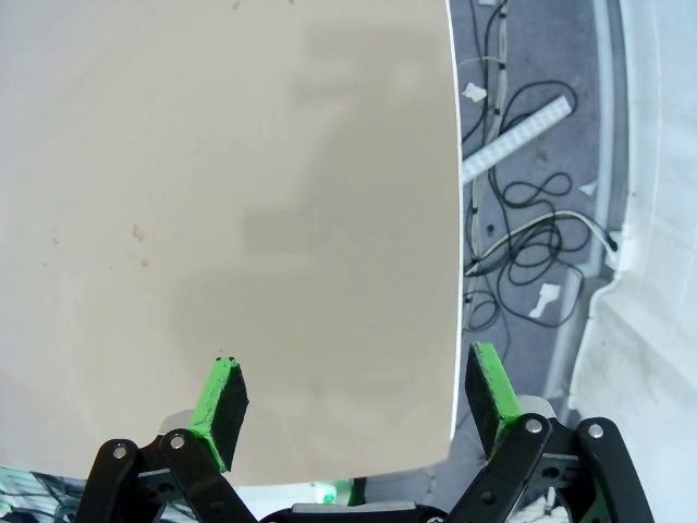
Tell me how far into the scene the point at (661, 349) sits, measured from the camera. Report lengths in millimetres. roughly 944mm
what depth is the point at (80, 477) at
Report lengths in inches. roughly 14.1in
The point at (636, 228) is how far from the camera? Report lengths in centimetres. roughly 108.5cm
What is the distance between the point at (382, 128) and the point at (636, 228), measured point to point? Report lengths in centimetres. roughly 127.6cm
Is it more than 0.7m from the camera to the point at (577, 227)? yes
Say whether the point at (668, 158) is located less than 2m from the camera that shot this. yes
